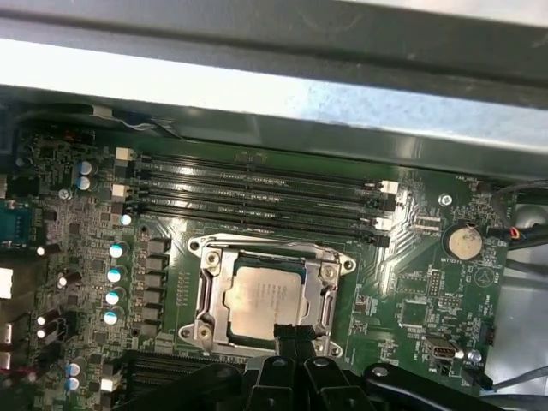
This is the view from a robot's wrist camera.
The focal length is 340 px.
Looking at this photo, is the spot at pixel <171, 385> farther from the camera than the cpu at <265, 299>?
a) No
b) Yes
a
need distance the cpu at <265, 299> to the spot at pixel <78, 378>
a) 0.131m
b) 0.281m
a
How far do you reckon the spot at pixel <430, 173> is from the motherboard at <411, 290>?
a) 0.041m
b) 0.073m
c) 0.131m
b
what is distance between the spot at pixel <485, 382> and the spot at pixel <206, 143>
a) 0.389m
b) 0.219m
b
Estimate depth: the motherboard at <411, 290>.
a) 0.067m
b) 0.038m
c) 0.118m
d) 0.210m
d
